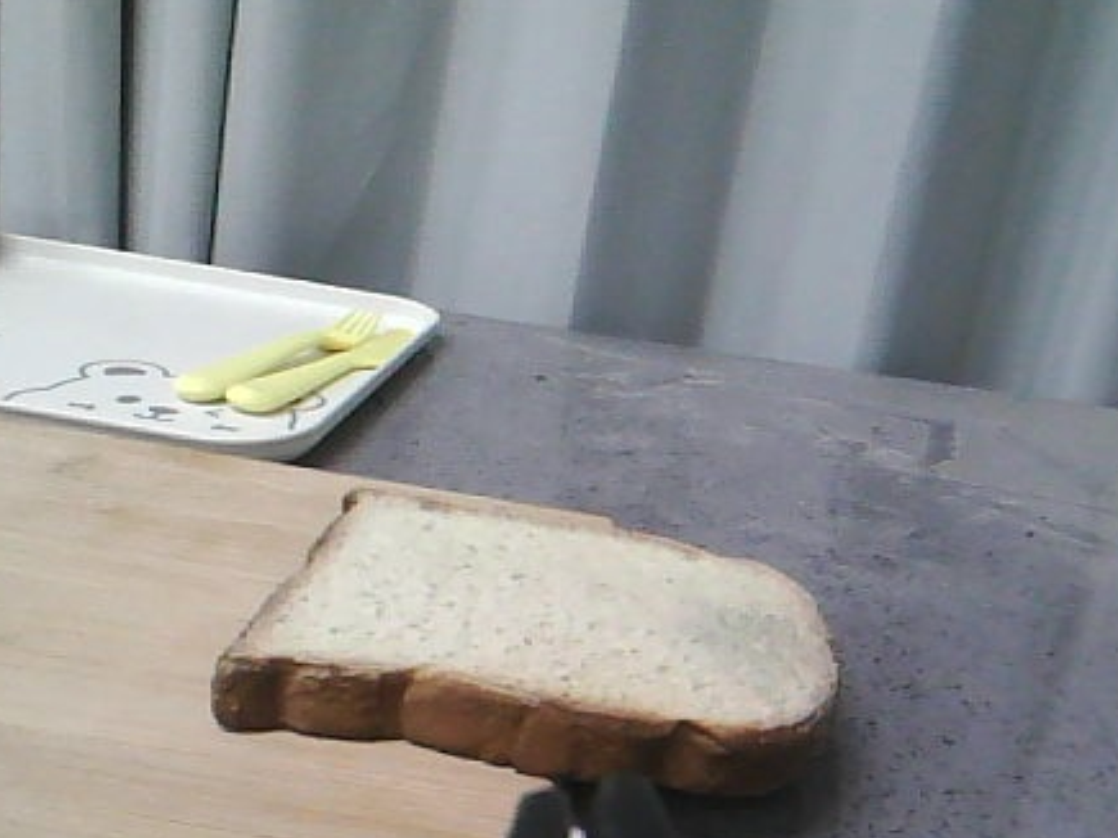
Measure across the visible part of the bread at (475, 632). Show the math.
Physical size ≈ 13.5 cm
Edges: (269, 601), (834, 686)
Apparent size = √((834 − 269)² + (686 − 601)²) = 571 px
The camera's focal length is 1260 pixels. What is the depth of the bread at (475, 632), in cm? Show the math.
Distance = focal length × physical size / apparent size = 1260 × 13.5 / 571 = 29.8 cm
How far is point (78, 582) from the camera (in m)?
0.332
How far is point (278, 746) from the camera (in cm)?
27.5
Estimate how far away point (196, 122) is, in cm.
73.8
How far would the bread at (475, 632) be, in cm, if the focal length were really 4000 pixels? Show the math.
Distance = focal length × physical size / apparent size = 4000 × 13.5 / 571 = 94.6 cm
